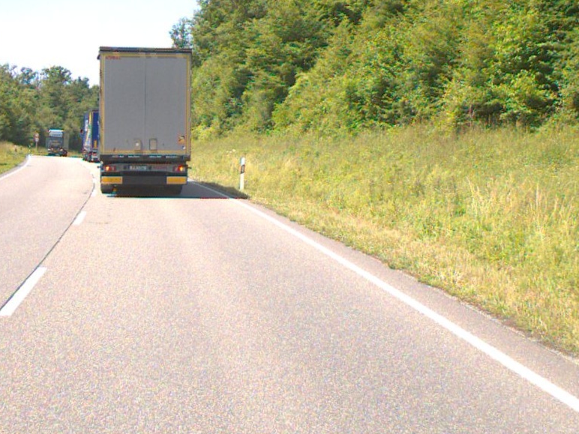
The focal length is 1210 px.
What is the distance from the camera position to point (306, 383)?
778cm

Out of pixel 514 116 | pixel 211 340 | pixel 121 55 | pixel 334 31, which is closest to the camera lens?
pixel 211 340

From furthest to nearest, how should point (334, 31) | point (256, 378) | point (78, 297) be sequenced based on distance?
point (334, 31)
point (78, 297)
point (256, 378)

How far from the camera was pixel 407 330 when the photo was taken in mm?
10192

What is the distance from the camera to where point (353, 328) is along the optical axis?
10.2m

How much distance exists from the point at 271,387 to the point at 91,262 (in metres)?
7.86

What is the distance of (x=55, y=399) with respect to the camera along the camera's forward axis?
716 cm

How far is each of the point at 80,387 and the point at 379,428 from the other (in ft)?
6.75

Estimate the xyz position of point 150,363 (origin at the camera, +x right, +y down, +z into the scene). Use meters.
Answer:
(-0.96, 0.97, 8.39)

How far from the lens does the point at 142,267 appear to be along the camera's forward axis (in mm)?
14853

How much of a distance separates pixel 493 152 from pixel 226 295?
1940 centimetres

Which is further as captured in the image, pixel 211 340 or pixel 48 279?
pixel 48 279

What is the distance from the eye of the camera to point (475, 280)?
45.6 feet

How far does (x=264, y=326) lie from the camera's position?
1020 centimetres

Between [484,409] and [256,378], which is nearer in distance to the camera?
[484,409]

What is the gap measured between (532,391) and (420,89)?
36518 millimetres

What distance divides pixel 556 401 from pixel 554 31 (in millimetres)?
25422

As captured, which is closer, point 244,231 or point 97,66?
point 244,231

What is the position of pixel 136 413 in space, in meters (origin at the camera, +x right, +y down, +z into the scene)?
(-0.85, 1.04, 6.80)

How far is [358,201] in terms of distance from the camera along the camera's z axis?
93.9 feet

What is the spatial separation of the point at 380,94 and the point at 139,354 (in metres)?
40.6

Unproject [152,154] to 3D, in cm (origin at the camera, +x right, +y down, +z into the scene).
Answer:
(-366, -161, 3231)

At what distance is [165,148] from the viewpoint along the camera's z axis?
32.4m
